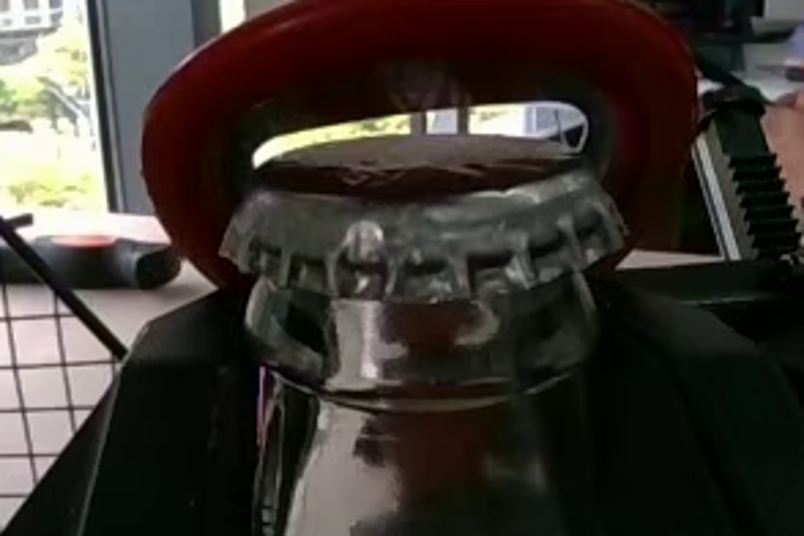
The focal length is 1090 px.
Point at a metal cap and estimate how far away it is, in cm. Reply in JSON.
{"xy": [376, 217], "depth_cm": 7.8}
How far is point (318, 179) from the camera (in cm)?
8.3
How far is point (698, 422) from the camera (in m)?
0.075
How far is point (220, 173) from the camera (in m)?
0.088
